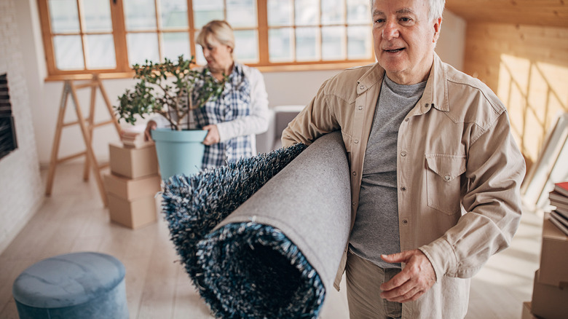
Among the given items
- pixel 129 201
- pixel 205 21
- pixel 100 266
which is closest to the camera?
pixel 100 266

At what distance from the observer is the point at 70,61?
5.45 metres

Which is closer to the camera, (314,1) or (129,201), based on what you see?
(129,201)

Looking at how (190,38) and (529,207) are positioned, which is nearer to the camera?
(529,207)

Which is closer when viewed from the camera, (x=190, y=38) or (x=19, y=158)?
(x=19, y=158)

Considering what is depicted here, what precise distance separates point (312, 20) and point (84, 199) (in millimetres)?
3231

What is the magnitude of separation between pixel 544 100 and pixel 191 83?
2.92 meters

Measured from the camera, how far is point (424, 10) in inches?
44.1

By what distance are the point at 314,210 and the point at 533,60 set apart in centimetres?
389

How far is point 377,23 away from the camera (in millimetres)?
1162

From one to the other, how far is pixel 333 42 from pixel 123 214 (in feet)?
10.9

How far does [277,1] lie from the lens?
18.4ft

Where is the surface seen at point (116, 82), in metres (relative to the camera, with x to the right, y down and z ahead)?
(-1.87, -0.86, 5.36)

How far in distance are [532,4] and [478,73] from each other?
1582mm

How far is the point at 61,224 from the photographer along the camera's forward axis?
3.83 m

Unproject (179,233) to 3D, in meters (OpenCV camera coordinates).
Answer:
(-0.18, 0.13, 0.84)

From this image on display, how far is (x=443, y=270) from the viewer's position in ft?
3.34

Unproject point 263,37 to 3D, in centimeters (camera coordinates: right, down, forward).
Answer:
(-24, -144, 567)

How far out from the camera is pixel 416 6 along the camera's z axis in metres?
1.10

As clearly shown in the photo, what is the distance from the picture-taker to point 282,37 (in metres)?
5.73

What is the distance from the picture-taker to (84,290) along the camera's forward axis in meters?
2.08

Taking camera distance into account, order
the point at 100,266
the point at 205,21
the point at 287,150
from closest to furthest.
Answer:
the point at 287,150, the point at 100,266, the point at 205,21

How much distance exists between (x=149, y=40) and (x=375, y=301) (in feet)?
16.0
